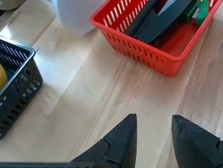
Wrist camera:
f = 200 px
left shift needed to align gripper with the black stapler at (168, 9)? nope
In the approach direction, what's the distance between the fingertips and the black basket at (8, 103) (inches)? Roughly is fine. 4 inches
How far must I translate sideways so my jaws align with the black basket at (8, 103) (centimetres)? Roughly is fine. left by 15 centimetres
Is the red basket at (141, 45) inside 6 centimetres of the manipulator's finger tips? nope
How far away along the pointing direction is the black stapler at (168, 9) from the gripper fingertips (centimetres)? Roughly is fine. 19 centimetres
